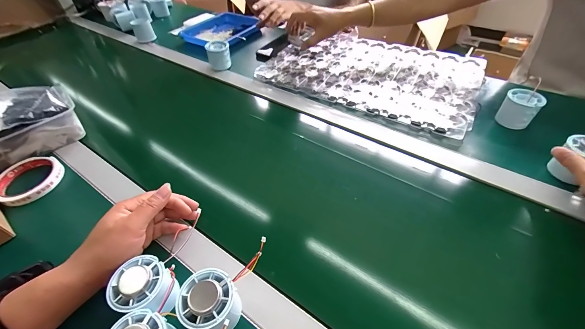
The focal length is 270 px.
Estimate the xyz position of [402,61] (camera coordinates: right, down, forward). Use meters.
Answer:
(0.261, -0.243, 0.639)

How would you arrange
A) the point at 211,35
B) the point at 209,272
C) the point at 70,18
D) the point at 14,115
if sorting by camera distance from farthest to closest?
the point at 70,18 > the point at 211,35 > the point at 14,115 > the point at 209,272

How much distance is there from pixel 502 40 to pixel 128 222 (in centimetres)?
277.5

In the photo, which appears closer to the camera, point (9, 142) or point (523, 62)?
point (9, 142)

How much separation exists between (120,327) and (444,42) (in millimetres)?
2751

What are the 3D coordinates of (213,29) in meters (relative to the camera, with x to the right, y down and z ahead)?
(-0.250, -0.426, 0.852)

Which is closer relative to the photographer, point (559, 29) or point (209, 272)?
point (209, 272)

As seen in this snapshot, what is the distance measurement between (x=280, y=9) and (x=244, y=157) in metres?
1.08

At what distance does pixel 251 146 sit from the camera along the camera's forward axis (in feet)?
5.35

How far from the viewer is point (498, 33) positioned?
213.3 cm

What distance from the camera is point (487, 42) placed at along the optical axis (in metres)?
2.21

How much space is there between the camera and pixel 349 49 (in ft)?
2.28

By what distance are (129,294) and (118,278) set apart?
2.5cm

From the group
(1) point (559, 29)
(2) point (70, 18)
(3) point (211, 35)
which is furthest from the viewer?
(2) point (70, 18)

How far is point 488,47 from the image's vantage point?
2.22m

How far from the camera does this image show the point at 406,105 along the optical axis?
0.52 metres

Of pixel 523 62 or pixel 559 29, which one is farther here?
pixel 523 62

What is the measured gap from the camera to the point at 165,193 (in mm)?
323

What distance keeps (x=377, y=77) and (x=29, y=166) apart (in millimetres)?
672

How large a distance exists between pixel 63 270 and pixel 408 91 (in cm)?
60.1

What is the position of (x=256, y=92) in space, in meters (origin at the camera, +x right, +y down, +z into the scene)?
(-0.084, -0.168, 0.630)

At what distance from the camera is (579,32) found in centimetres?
54.9

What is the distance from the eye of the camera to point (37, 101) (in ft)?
1.54
